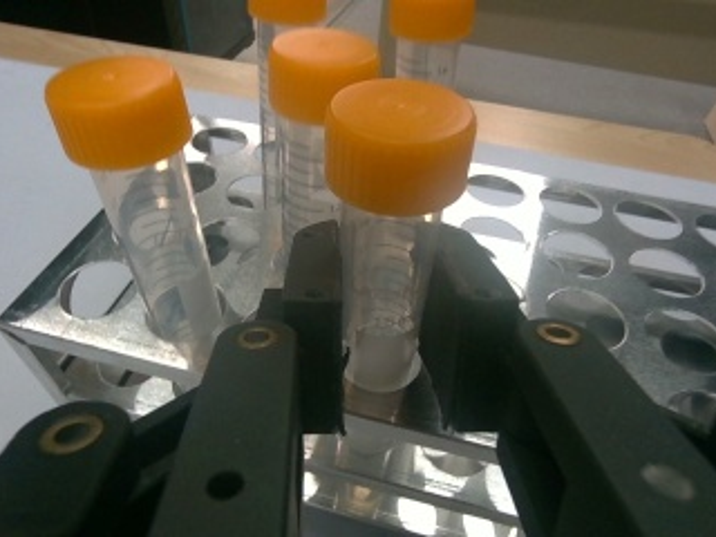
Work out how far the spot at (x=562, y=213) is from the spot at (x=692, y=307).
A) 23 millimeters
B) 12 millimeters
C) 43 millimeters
C
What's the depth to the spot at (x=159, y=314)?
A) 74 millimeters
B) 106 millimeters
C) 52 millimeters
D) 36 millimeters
B
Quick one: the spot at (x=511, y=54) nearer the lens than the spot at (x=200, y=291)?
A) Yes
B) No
B
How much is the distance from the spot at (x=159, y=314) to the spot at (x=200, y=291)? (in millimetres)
10 millimeters
